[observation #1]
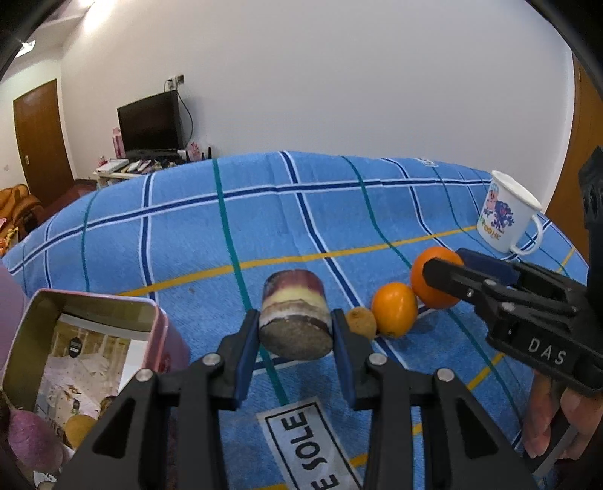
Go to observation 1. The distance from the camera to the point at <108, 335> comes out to 13 cm.
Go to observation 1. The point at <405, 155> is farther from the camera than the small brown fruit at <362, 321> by 87 cm.
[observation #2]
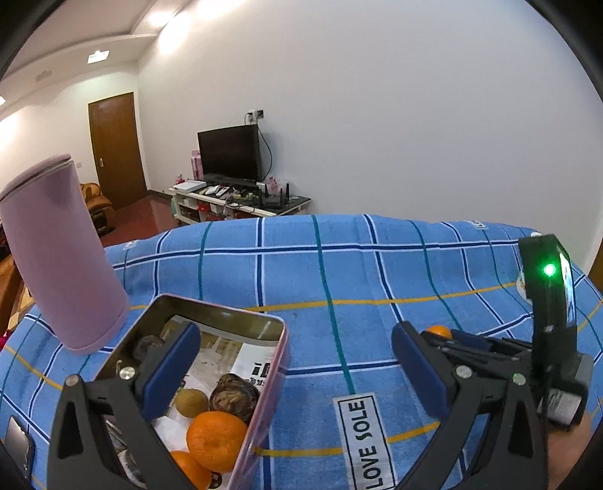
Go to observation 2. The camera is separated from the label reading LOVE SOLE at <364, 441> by 13 cm.
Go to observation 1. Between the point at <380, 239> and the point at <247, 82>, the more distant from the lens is the point at <247, 82>.
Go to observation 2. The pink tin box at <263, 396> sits 14 cm from the camera.
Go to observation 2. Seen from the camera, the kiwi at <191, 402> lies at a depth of 14 cm.
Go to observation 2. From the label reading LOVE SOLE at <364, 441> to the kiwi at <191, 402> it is 14 cm.
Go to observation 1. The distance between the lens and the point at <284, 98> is 103 cm.
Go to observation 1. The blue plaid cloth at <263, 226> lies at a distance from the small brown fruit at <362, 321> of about 12 cm.
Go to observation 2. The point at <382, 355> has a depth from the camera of 20 cm.
